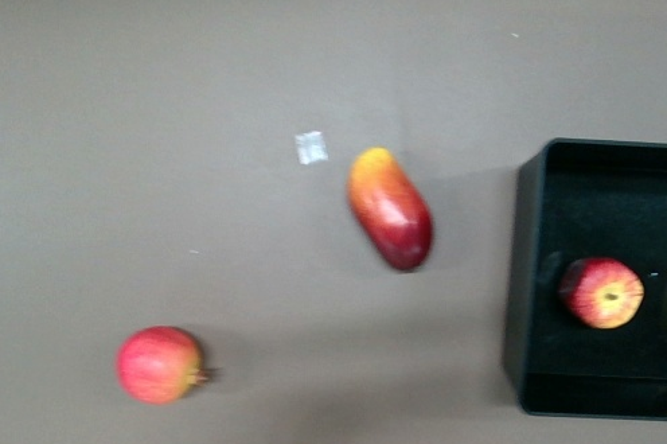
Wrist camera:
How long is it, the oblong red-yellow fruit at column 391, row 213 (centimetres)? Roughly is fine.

Approximately 12 cm.

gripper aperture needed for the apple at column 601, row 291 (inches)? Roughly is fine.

3 in, roughly.

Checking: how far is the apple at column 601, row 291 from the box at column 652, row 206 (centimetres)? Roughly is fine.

~13 cm

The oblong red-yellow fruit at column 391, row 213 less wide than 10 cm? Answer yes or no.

Yes

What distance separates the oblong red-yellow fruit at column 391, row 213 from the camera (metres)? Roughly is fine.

0.48 m.

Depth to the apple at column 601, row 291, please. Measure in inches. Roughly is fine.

That's 19 in.

